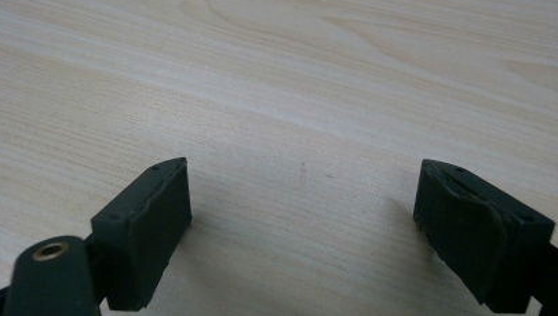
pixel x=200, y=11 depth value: 15.6 cm
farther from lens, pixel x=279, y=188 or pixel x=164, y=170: pixel x=279, y=188
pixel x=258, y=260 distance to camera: 10.0 cm
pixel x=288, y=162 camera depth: 11.7 cm
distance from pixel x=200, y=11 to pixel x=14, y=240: 12.9 cm
